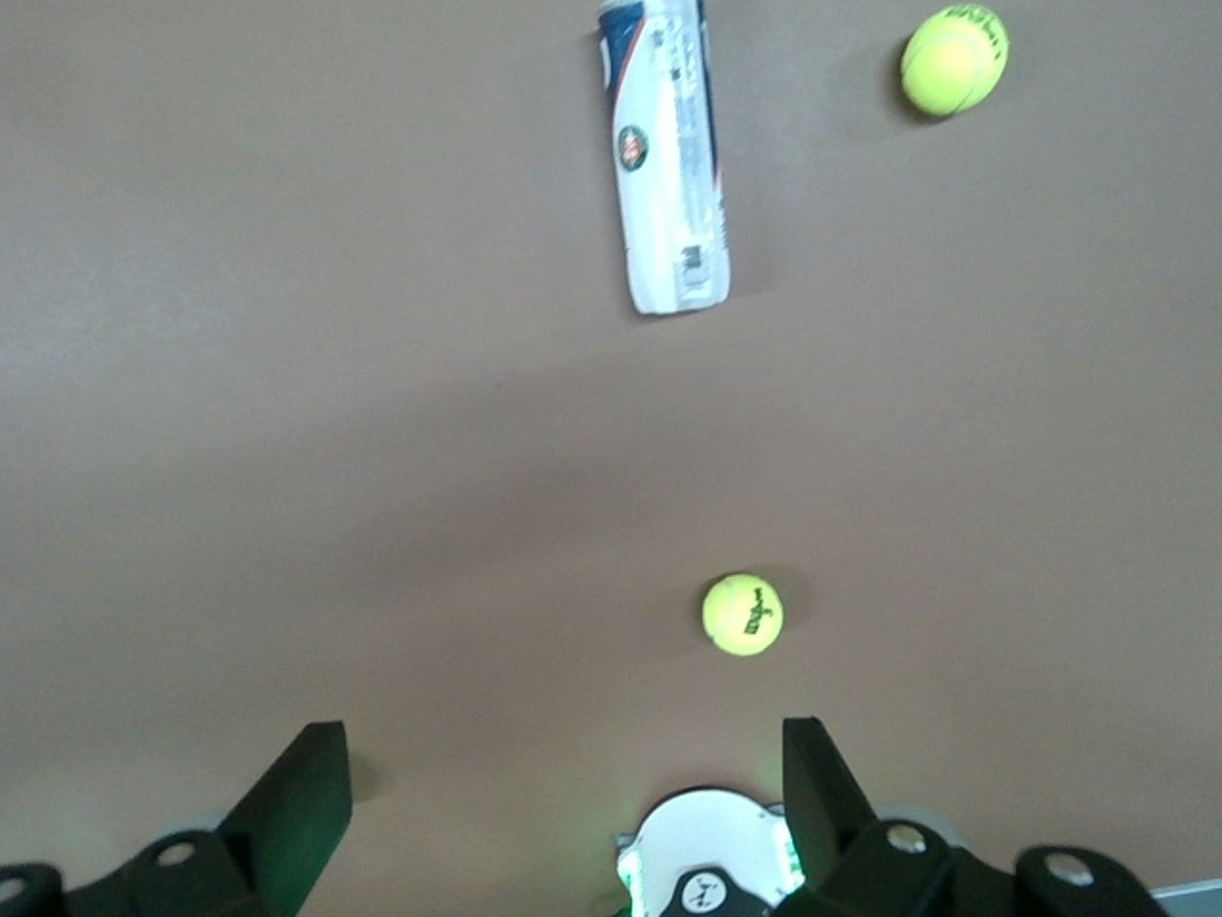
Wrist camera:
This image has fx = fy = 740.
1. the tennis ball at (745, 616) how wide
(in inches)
3 in
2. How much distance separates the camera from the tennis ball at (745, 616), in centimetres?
63 cm or so.
